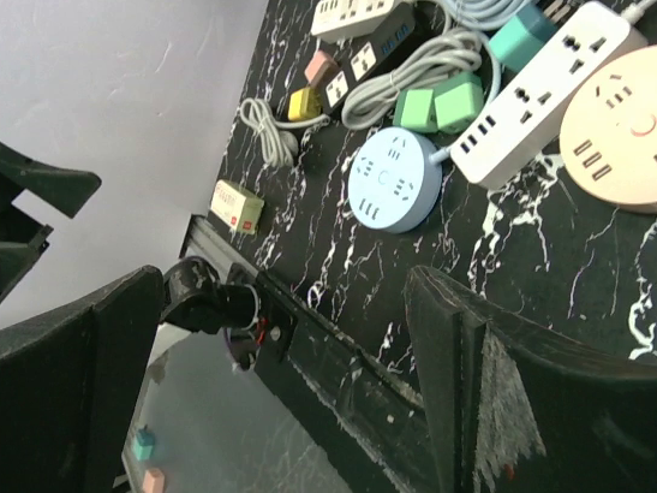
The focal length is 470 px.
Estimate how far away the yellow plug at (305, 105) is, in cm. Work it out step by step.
True span ≈ 4.4 cm
Endpoints: (305, 88), (305, 119)
Apparent span = 119 - 88 = 31 px
Distance = focal length * true span / apparent span = 470 * 4.4 / 31 = 66.7 cm
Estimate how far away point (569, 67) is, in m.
0.353
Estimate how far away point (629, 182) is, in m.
0.309
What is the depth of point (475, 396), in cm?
9.1
